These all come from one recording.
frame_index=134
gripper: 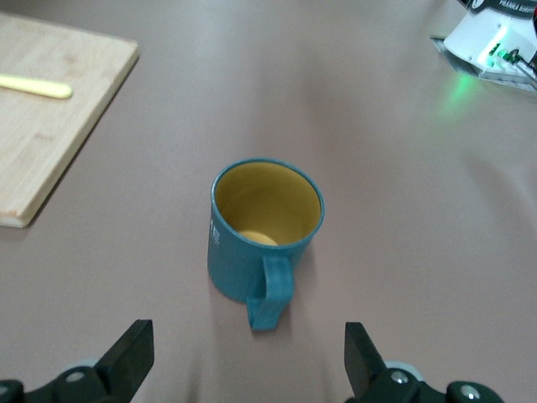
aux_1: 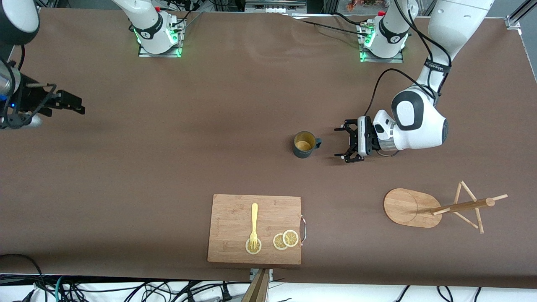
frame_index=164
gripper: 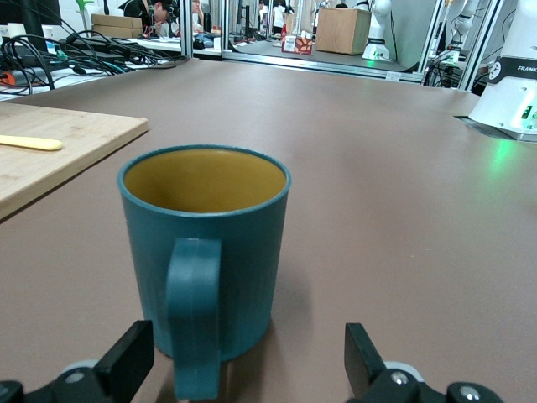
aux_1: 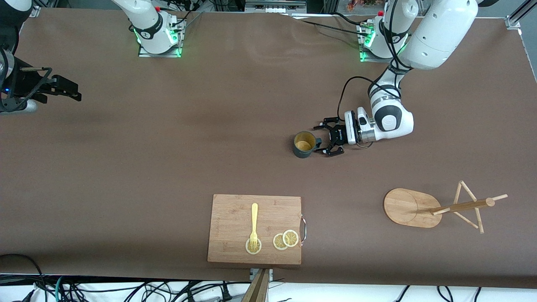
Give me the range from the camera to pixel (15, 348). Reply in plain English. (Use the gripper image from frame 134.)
About 21.7 cm from the camera.
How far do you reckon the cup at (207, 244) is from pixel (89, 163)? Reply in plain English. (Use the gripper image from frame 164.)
roughly 30.8 cm
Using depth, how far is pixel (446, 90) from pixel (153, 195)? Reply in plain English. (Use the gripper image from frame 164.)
They're about 141.2 cm apart.
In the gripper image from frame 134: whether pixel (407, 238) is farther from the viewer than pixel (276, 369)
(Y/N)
Y
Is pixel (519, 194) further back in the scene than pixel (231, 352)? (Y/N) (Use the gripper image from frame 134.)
Y
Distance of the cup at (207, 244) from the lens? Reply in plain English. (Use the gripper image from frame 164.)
I'd say 12.5 cm.
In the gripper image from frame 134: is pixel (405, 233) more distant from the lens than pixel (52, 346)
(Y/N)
Y
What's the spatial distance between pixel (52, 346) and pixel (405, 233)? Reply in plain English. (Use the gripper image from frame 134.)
I get 34.0 cm.
